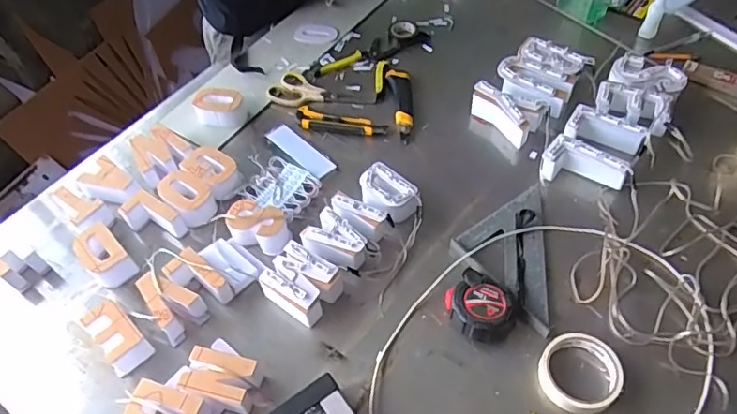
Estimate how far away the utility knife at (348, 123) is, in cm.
92.7
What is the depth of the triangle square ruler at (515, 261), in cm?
76.5
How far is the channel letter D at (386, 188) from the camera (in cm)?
80.8
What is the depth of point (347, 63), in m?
1.025
